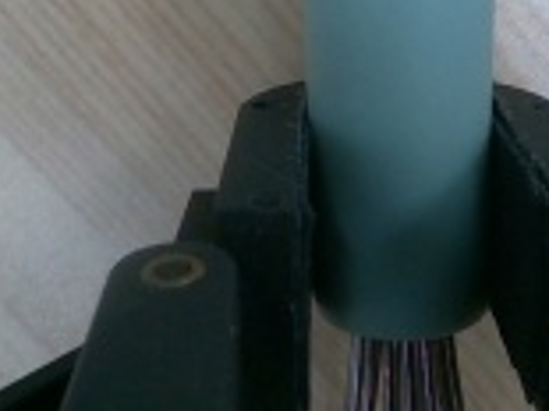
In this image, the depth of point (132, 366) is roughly 6 centimeters.
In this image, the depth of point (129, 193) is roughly 11 centimeters.
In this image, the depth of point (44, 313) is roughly 12 centimeters.
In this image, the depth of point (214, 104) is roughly 11 centimeters.
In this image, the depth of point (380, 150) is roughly 8 centimeters.
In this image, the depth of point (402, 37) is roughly 7 centimeters.
